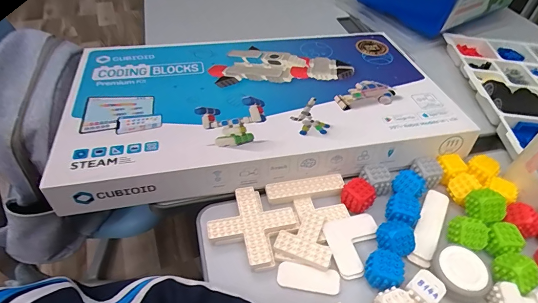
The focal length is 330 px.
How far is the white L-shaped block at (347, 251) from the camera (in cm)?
38.8
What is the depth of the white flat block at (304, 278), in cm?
36.1
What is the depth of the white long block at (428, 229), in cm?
41.2
